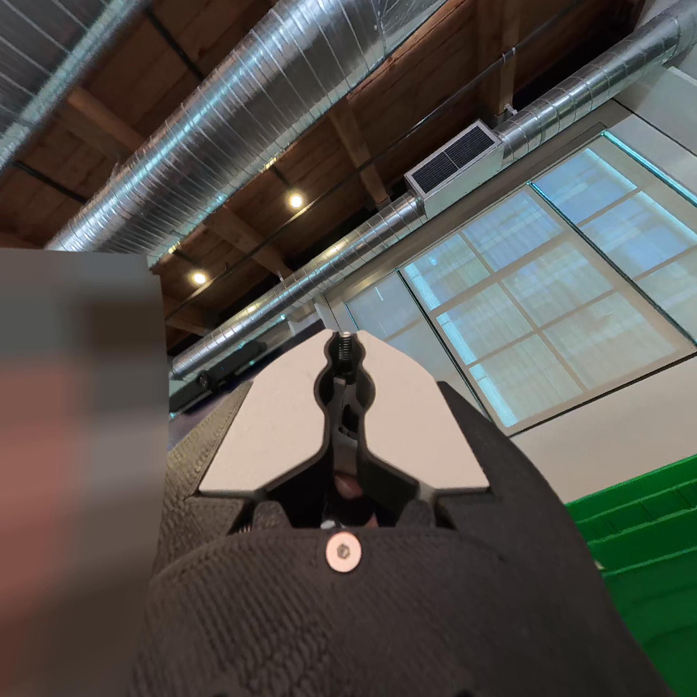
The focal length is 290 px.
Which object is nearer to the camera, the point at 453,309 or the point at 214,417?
the point at 214,417

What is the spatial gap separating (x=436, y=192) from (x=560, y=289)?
4.734 feet

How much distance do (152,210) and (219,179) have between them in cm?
42.1

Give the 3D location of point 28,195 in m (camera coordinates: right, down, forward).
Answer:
(-2.167, -1.035, 1.978)

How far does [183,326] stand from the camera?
10.725 feet

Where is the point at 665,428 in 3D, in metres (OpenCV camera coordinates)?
(2.282, 0.574, 2.107)

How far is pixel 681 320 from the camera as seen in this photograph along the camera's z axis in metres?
2.260

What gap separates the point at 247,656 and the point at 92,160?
9.414 ft

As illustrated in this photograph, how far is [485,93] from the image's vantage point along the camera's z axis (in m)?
2.543

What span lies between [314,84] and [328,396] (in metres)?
1.920

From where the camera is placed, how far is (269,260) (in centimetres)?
296.9

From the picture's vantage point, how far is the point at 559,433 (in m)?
2.352

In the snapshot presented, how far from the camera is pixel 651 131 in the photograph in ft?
8.398

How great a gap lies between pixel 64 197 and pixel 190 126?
1.352m

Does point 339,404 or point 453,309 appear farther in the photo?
point 453,309

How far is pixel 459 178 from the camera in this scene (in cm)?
230.1

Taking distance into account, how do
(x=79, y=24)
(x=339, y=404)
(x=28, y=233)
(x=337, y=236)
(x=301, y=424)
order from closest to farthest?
(x=301, y=424)
(x=339, y=404)
(x=79, y=24)
(x=28, y=233)
(x=337, y=236)

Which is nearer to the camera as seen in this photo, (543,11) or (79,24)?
(79,24)

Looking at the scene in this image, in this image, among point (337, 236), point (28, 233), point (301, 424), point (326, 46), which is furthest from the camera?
point (337, 236)

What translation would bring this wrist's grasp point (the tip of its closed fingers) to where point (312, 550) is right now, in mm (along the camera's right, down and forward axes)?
(-5, 42, -95)

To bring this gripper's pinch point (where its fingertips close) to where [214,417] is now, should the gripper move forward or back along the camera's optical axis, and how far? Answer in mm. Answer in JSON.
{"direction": "back", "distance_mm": 63}

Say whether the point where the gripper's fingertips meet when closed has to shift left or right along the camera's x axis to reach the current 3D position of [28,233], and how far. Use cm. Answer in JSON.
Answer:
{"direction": "left", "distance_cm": 236.4}

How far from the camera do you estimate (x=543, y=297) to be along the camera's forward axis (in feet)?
8.827

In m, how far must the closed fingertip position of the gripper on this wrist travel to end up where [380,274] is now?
3.307

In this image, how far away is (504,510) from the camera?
6.0 centimetres

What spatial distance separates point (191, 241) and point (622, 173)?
3995 millimetres

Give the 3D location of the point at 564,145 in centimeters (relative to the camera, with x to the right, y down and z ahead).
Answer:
(208.1, -196.2, 281.9)
